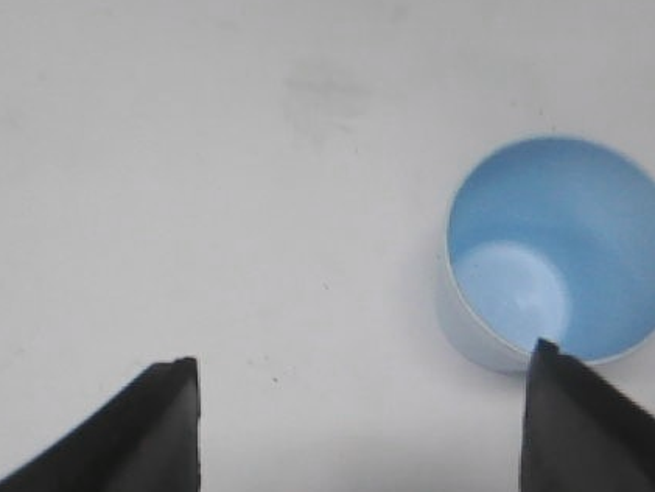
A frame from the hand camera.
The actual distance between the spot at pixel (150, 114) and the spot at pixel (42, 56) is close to 6 cm.
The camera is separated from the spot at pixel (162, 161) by 33 cm.
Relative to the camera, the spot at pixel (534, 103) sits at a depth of 34 cm.
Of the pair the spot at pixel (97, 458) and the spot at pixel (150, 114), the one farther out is the spot at pixel (150, 114).
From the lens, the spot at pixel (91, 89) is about 34 cm away.
